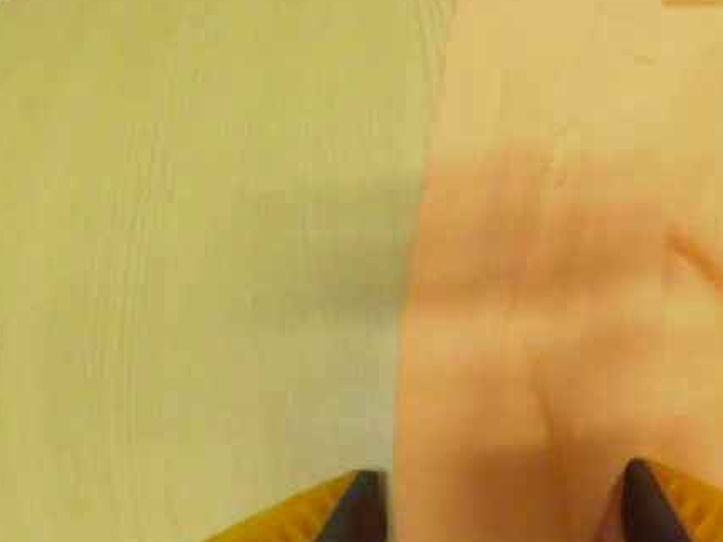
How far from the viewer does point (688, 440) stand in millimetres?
131

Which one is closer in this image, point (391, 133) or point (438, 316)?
point (438, 316)

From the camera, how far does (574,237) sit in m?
0.164

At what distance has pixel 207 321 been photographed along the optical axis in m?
0.192

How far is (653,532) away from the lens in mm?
100

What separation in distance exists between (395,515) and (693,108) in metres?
0.199

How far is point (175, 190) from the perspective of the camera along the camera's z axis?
0.722 feet

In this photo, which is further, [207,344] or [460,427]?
[207,344]

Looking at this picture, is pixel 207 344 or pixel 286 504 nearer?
pixel 286 504

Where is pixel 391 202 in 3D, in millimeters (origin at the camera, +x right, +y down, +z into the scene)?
(10, -28, 191)

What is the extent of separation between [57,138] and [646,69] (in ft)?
0.989

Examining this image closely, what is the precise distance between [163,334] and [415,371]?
0.098 m

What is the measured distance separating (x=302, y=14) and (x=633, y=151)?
18.4cm

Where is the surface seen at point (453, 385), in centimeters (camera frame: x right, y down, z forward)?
(2.7, 4.0, 15.8)

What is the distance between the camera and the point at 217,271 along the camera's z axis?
7.82 inches

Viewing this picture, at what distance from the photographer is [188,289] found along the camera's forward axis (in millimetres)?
199

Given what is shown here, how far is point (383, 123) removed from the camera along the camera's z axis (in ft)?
0.674

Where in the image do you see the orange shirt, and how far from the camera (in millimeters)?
(703, 192), 157 millimeters
